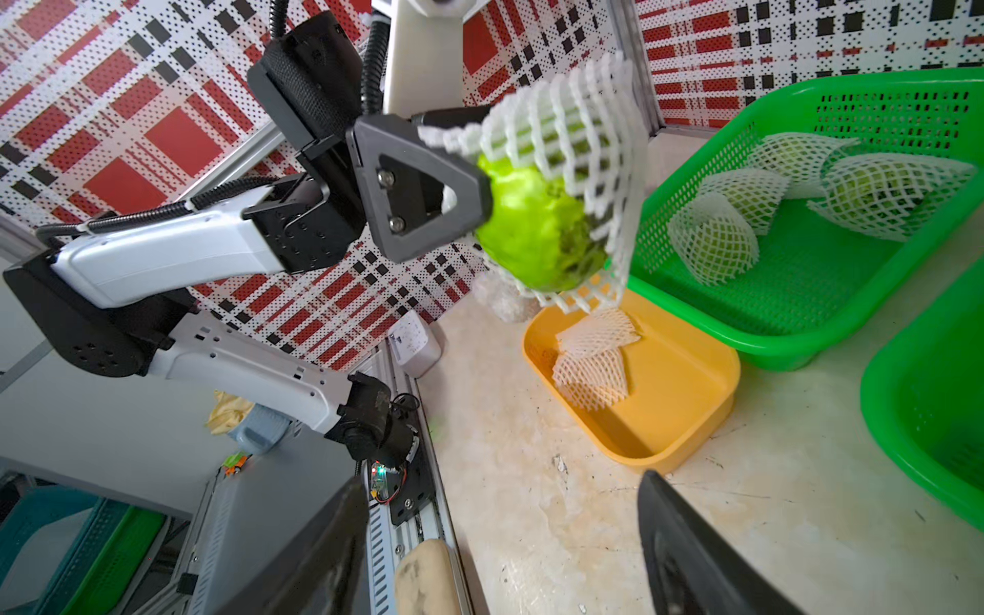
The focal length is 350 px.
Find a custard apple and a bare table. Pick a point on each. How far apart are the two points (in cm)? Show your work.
Custard apple: at (537, 234), depth ≈ 12.3 cm
Bare table: at (532, 426), depth ≈ 46.8 cm
Difference across the image ≈ 18.3 cm
Depth difference = 46.8 - 12.3 = 34.5 cm
Distance = √(difference across the image² + depth difference²) = √(18.3² + 34.5²) = 39.1 cm
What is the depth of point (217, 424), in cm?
73.1
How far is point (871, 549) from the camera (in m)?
0.256
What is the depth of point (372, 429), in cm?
45.8
